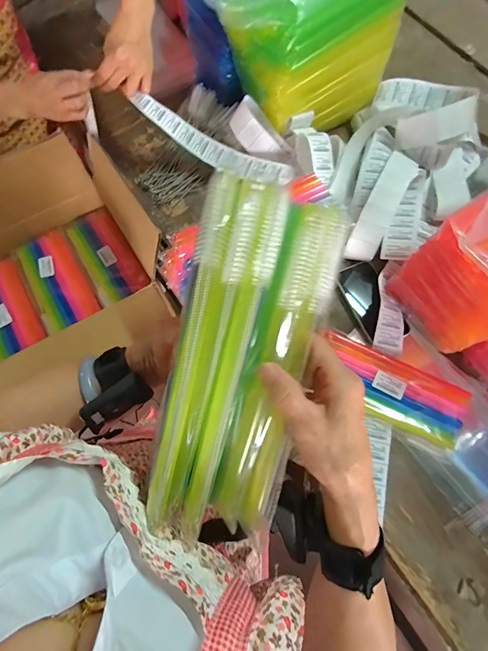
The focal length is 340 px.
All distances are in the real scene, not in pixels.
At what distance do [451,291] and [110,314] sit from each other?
61.9cm

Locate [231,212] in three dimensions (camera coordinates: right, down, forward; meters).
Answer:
(-0.009, -0.076, 0.232)

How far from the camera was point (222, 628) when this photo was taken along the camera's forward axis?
8.11 inches

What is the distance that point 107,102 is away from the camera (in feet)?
2.602

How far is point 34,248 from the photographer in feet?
2.764

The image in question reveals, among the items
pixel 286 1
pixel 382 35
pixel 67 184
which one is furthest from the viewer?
pixel 67 184

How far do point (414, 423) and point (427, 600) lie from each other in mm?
246

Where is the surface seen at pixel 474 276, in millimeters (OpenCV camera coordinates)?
(296, -63, 443)

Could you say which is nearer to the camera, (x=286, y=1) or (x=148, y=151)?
(x=286, y=1)

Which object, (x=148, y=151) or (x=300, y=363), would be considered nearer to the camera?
(x=300, y=363)

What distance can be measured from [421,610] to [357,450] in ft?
1.539

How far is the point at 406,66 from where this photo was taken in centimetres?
88.4

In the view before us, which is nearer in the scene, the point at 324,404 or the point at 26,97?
the point at 324,404

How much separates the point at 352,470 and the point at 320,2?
2.205ft

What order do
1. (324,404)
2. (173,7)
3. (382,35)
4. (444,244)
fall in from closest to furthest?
(324,404), (444,244), (382,35), (173,7)

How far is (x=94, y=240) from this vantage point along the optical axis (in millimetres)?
851

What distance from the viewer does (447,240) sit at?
0.448m

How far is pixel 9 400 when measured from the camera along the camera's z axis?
0.355 metres

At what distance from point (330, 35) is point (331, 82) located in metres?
0.082

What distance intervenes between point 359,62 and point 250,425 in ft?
2.352

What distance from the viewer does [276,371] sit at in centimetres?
25.1

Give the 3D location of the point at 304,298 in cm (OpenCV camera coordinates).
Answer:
(4.4, -2.0, 25.0)

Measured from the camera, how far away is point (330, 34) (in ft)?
1.885
